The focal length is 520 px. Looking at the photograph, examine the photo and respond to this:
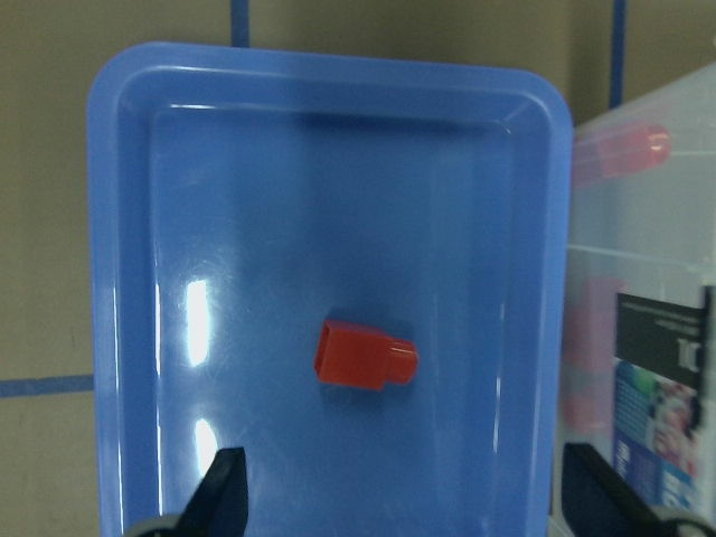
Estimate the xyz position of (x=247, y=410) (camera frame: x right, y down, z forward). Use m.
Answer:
(-0.074, 0.088, 0.324)

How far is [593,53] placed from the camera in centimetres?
33.8

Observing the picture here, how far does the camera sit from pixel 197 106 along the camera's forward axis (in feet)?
0.945

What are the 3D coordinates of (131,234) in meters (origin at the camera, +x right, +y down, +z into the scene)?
(-0.128, -0.018, 0.284)

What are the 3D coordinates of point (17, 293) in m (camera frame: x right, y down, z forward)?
(-0.198, 0.015, 0.295)

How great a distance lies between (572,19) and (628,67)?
0.167 ft

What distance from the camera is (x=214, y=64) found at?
0.887 ft

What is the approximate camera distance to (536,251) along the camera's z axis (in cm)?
30.7

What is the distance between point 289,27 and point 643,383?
0.268 meters

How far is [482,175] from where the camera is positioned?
13.01 inches

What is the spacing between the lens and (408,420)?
342 mm

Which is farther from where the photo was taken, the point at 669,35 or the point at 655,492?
the point at 669,35

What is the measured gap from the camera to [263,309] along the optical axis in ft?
1.045

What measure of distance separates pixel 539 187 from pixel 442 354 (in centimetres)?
12.1

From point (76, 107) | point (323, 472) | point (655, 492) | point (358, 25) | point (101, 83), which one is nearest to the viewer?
point (655, 492)

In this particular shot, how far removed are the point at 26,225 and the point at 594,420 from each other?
1.099 feet

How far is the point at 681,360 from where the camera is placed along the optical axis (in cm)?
22.2

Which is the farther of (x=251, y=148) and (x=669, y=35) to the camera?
(x=669, y=35)

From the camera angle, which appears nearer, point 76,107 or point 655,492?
point 655,492

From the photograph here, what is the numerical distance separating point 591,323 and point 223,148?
231 mm

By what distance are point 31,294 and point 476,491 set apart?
30.1cm

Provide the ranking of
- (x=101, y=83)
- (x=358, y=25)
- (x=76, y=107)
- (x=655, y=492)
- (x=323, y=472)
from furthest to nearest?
(x=323, y=472) → (x=358, y=25) → (x=76, y=107) → (x=101, y=83) → (x=655, y=492)

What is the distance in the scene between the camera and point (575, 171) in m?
0.306
